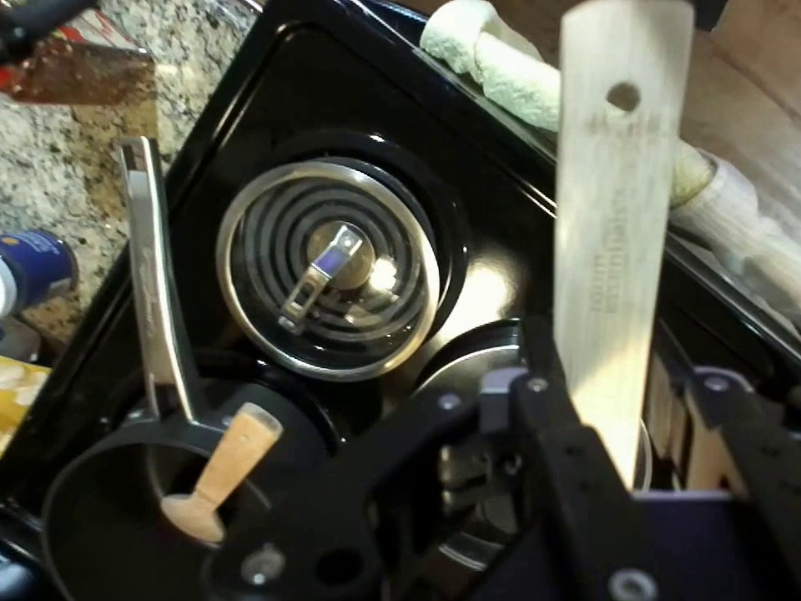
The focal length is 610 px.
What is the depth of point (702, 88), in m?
1.33
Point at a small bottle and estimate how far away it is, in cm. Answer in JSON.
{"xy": [12, 270], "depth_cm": 49.1}
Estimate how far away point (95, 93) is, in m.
0.47
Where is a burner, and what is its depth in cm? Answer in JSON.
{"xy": [327, 261], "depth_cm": 43.5}
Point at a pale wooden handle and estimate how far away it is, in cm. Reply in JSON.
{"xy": [253, 432], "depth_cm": 32.7}
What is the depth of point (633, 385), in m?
0.16
